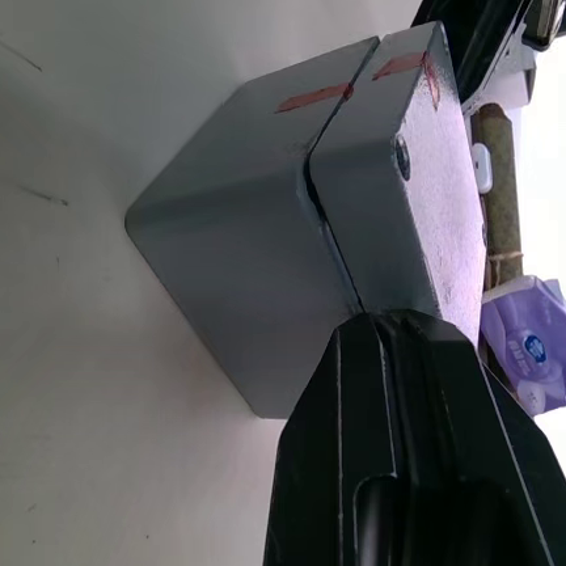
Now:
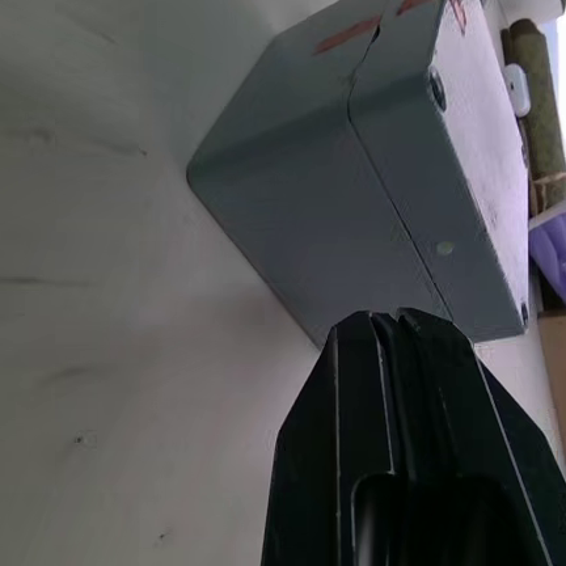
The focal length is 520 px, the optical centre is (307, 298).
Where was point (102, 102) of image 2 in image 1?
[37, 133]
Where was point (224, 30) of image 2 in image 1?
[192, 75]
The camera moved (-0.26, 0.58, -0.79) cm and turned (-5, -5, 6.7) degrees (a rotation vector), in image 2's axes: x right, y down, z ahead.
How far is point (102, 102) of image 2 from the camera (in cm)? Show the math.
Same point in image 1: (37, 133)
Lens distortion: small
Corrected for the turn = (37, 133) rotated by (5, 5, -6.7) degrees = (66, 120)
Parallax in x = 66 − 102 = -36 px
Pixels from centre = 66 − 307 = -241 px
Depth = (focal length × move right − pixels from centre × move ahead) / parallax = (520 × (-0.26) − (-241) × (-0.79)) / (-36) = (-135.2 − 190.39) / (-36) = -325.59 / (-36) = 9.0 cm
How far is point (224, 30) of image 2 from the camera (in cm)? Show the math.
Same point in image 1: (192, 75)
Lens distortion: small
Corrected for the turn = (192, 75) rotated by (5, 5, -6.7) degrees = (207, 37)
Parallax in x = 207 − 224 = -17 px
Pixels from centre = 207 − 307 = -100 px
Depth = (focal length × move right − pixels from centre × move ahead) / parallax = (520 × (-0.26) − (-100) × (-0.79)) / (-17) = (-135.2 − 79) / (-17) = -214.2 / (-17) = 12.6 cm
